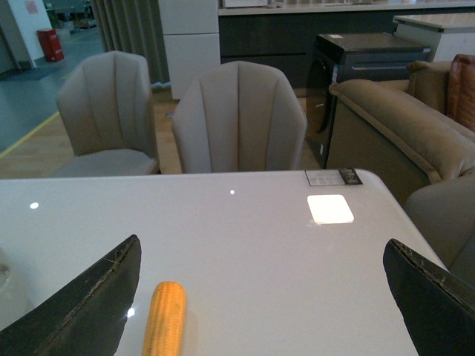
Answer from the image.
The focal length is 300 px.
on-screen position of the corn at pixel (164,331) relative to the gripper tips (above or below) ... Below.
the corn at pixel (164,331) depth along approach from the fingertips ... 15.0 centimeters.
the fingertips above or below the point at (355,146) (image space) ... Below.
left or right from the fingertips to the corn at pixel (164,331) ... Left.
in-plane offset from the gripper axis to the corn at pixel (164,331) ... 10.1 centimeters to the left, 28.1 centimeters down.
